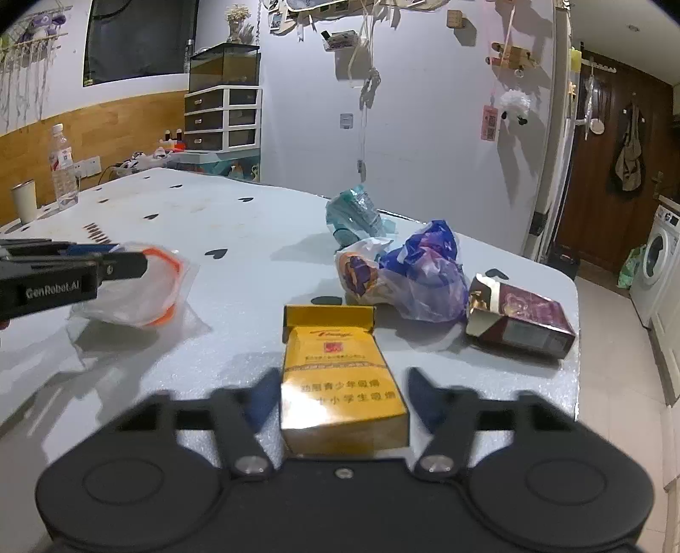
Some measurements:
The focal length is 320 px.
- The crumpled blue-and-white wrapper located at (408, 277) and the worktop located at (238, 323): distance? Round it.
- approximately 13 cm
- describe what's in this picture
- A white table with heart-shaped marks holds a yellow cigarette pack between dark gripper jaws, with crumpled plastic wrappers and a dark red box behind it, another gripper by a clear packet on the left, and a room with a door and washing machine in the background.
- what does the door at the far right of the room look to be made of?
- It looks like dark brown wood.
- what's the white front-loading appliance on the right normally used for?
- It's a washing machine, used for washing clothes.
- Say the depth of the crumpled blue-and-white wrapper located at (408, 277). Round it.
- approximately 22 cm
